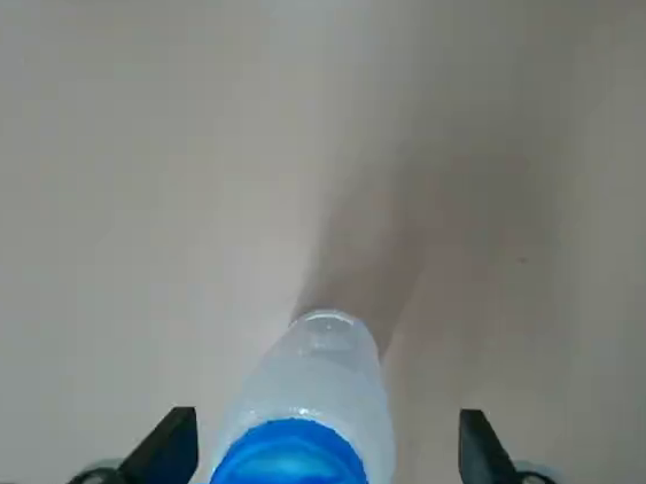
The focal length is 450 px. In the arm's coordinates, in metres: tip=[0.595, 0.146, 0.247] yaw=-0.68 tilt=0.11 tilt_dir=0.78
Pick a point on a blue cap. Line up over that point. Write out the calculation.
Blue cap: pixel (289, 482)
Spot straight below the gripper: (340, 355)
Gap right in the picture ≈ -0.014 m
Gap up in the picture ≈ -0.022 m
Picture right, in the arm's axes = (cos(yaw), sin(yaw)) = (cos(-0.68), sin(-0.68)) = (0.778, -0.629)
Picture up, in the arm's axes = (-sin(yaw), cos(yaw)) = (0.629, 0.778)
Move = gap right × picture right + gap up × picture up = -0.014 × (0.778, -0.629) + (-0.022) × (0.629, 0.778) = (-0.025, -0.008) m
Target = tip + move = (0.595, 0.146) + (-0.025, -0.008) = (0.570, 0.138) m
Distance to move = √((-0.025)² + (-0.008)²) = 0.026 m
Already lined up (within 0.02 m)? 0.026 ≥ 0.02, so no
